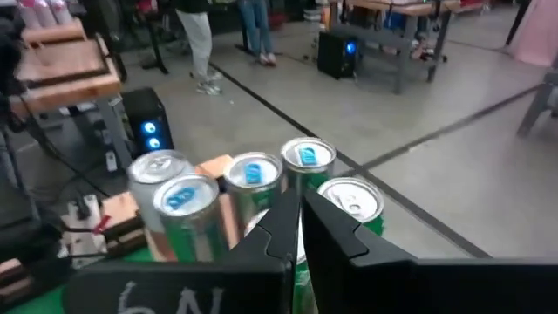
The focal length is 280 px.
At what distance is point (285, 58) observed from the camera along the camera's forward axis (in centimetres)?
409.1

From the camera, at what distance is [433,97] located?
2846mm

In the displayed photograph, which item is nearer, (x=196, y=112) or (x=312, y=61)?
(x=196, y=112)

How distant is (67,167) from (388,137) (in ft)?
7.86

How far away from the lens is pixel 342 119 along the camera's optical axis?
8.380 feet

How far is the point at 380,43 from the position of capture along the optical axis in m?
2.96

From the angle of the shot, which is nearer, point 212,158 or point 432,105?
point 212,158

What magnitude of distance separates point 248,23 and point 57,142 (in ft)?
8.15

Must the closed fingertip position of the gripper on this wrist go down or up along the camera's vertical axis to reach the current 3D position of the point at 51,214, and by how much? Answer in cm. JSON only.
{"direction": "down", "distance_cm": 7.5}

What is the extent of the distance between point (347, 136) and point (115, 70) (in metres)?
1.69

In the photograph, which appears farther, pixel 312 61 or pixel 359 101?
pixel 312 61

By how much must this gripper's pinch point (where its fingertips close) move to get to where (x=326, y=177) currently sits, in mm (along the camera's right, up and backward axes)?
(37, -4, -165)

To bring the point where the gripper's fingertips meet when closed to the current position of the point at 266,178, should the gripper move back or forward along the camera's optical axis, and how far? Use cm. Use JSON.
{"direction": "forward", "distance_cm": 14.3}

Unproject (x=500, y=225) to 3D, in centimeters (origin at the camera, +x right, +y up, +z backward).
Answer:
(121.7, -38.8, -152.9)

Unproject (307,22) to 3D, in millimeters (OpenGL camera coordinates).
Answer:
(554, 2451, -5257)

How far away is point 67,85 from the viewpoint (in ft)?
4.16

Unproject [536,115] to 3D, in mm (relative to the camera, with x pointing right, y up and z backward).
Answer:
(1962, 292, -2126)

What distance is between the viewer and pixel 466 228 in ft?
5.00

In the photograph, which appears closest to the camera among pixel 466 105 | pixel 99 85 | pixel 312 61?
pixel 99 85

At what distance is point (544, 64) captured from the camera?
3.32 m

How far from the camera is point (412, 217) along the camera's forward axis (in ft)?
5.28

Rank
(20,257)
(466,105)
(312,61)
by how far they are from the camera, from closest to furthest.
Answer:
1. (20,257)
2. (466,105)
3. (312,61)

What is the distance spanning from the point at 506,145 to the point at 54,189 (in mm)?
3197

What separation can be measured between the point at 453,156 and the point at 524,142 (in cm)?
61.6

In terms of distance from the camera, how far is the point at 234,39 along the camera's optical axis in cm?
486.4

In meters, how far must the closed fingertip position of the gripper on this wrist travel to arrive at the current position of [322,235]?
0.03

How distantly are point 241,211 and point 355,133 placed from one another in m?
2.23
